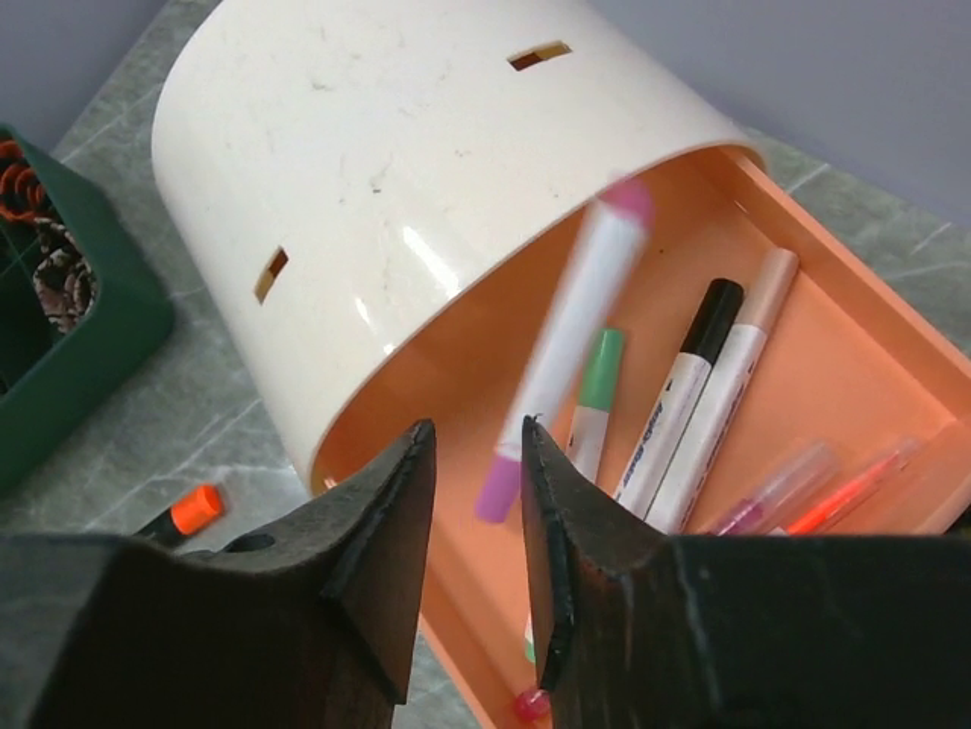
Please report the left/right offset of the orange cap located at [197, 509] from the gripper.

left by 0.223 m

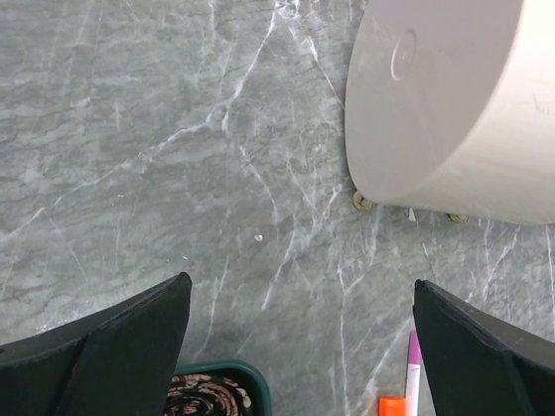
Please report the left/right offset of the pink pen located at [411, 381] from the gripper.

right by 0.100 m

